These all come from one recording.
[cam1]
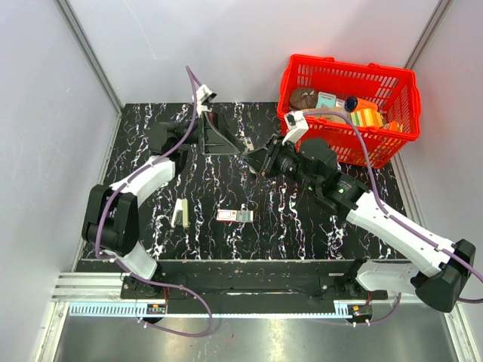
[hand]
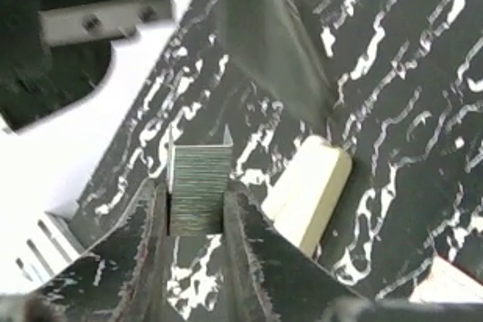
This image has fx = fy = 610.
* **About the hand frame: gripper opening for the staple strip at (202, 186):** 13 millimeters
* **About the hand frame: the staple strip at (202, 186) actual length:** 20 millimeters
